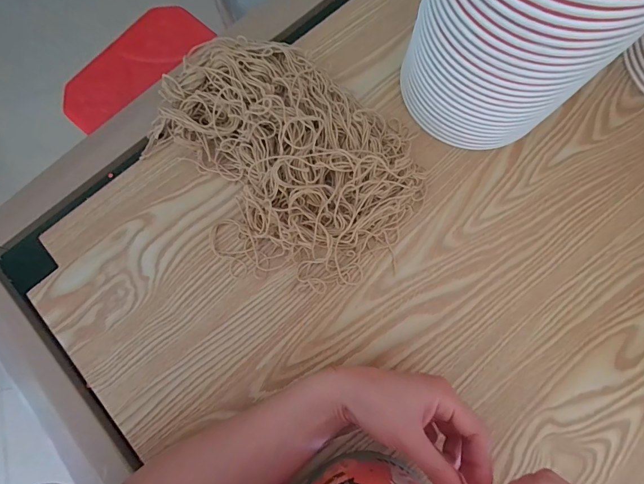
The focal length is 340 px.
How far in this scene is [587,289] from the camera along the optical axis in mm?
342

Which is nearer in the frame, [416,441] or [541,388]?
[416,441]

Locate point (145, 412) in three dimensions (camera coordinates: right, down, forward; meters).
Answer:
(-0.169, 0.163, 0.332)

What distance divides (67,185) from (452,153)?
1.385 feet

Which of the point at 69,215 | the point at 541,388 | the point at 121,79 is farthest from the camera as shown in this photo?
the point at 121,79

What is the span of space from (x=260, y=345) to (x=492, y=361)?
0.747 feet

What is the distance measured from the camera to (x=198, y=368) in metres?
0.337

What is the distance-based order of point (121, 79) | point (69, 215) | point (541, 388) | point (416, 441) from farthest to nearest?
point (121, 79), point (69, 215), point (541, 388), point (416, 441)

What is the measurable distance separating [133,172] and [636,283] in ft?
1.754

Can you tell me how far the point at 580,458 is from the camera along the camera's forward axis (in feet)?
1.033

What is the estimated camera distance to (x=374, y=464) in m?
0.287

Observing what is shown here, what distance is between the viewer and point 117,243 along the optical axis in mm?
359

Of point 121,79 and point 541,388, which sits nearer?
point 541,388

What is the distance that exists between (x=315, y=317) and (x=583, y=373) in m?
0.265

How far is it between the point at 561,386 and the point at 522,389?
0.126 ft

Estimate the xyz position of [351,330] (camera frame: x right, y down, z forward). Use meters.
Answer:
(0.030, 0.088, 0.340)

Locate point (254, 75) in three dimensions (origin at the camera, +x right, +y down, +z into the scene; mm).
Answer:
(-65, -160, 328)

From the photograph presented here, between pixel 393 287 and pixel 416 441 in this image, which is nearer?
pixel 416 441

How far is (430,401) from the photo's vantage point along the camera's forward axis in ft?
0.847

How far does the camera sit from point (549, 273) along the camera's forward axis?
34.5cm

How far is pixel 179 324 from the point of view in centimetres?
34.4

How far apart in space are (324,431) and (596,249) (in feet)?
1.062

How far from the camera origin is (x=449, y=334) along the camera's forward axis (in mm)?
337
